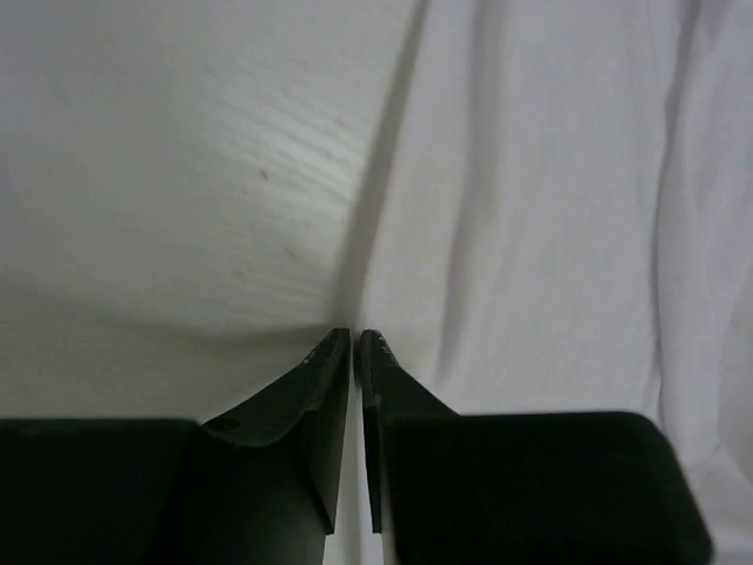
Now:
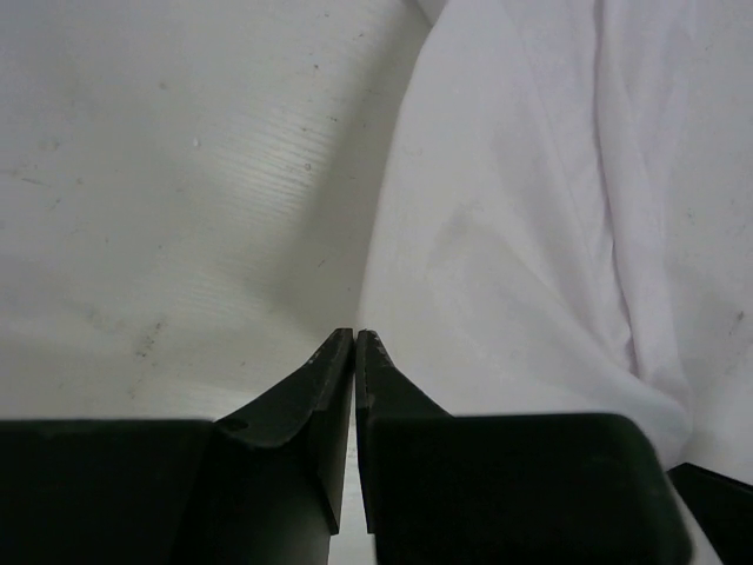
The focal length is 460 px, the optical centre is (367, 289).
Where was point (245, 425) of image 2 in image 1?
on the gripper
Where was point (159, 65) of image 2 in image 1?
out of view
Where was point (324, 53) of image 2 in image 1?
[260, 132]
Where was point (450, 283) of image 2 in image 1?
hidden
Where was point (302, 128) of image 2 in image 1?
[223, 256]
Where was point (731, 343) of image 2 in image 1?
out of view
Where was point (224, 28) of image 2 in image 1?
[75, 100]
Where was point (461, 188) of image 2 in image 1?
[464, 318]
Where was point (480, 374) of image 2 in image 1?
hidden
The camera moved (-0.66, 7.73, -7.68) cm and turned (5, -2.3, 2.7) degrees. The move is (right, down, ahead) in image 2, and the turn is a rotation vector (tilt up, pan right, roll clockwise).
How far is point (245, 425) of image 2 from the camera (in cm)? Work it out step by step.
Same point in image 1: it moves with the camera, so can't triangulate
Depth ≈ 7.3 cm
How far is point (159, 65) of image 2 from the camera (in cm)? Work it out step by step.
Same point in image 1: out of view, so can't triangulate
Depth ≈ 18.2 cm
